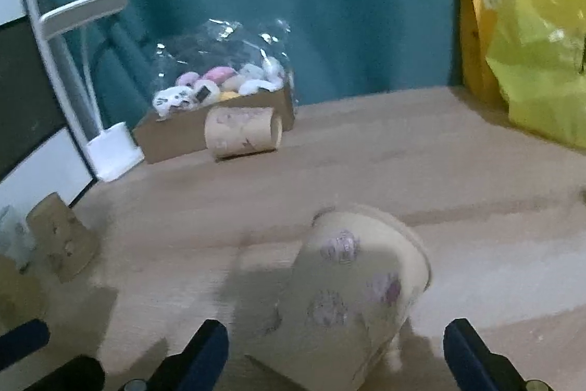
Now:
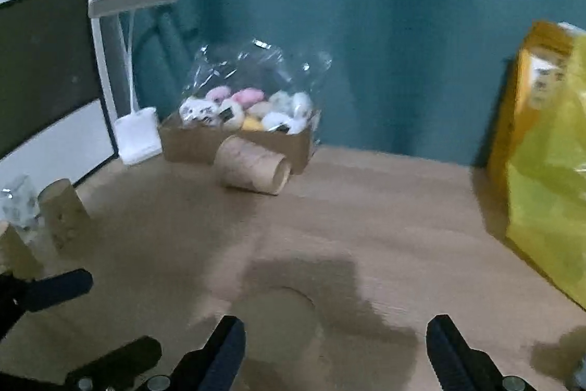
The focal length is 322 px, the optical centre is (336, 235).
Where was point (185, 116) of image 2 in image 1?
[161, 107]
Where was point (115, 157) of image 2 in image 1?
[94, 181]
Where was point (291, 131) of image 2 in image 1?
[272, 89]
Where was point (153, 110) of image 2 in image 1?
[123, 124]
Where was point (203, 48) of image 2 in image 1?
[161, 45]
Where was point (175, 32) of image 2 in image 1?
[129, 39]
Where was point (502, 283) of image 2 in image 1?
[524, 156]
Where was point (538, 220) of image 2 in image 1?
[533, 93]
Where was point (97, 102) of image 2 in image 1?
[63, 131]
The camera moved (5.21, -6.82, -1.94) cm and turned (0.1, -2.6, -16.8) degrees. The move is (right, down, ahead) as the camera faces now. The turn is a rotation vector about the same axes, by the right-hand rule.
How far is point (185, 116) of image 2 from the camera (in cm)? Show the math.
Same point in image 1: (161, 107)
Lens distortion: too large to triangulate
Depth by eye: about 41.4 cm
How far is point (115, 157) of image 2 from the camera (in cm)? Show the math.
Same point in image 1: (94, 181)
Lens distortion: too large to triangulate
Depth by eye: about 51.9 cm
